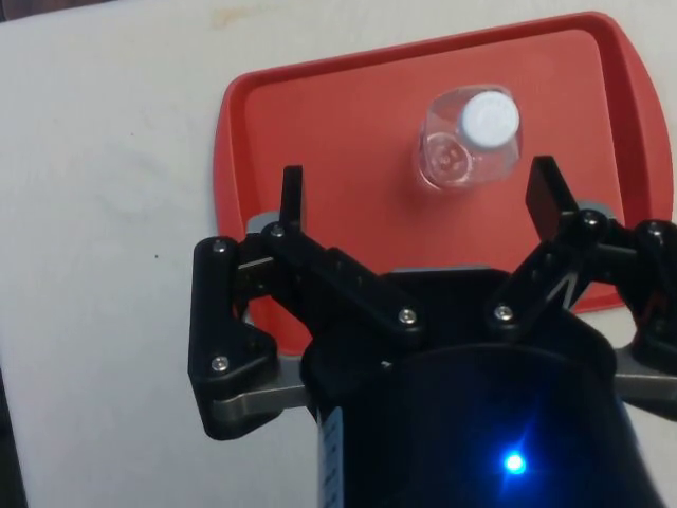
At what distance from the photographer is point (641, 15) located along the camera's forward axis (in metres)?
0.568

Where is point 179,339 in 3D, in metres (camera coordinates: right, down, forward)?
(-0.152, 0.069, 0.605)

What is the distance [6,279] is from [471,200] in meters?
0.439

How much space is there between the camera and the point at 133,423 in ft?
2.002

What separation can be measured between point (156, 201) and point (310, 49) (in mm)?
199

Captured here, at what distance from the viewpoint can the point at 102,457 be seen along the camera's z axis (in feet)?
2.014

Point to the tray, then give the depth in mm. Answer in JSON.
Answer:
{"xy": [318, 127], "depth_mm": 587}

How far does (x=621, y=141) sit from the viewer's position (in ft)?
1.860

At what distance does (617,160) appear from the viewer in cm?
57.4

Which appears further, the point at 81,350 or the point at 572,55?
the point at 81,350

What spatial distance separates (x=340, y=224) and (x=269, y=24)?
0.629ft

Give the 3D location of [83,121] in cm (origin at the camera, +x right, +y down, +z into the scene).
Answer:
(-23.8, -13.3, 59.9)

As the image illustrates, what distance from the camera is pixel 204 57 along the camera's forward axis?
0.590m

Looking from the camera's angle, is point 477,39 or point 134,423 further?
point 134,423

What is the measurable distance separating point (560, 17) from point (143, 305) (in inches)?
17.87

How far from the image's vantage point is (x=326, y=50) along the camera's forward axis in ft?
1.917

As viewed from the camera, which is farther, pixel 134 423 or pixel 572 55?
pixel 134 423

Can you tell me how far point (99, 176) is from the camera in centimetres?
60.0
